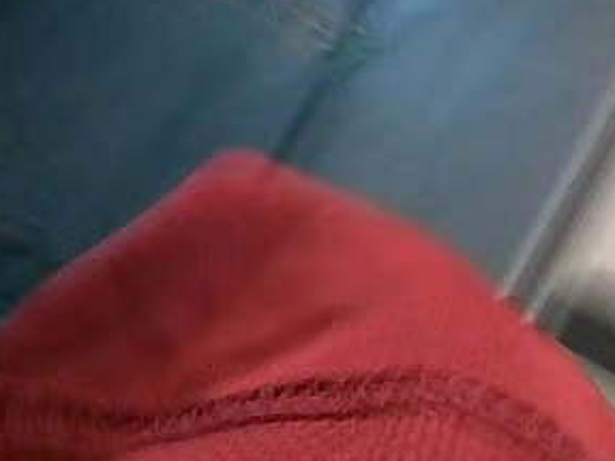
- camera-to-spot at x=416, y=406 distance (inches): 3.2
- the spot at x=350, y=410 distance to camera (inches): 3.2
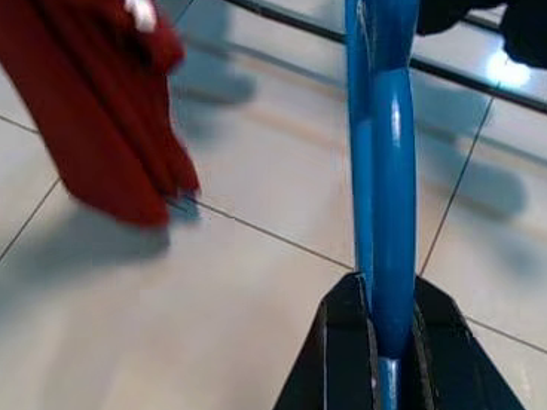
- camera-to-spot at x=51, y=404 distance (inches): 31.5
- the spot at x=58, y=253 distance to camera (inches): 35.1
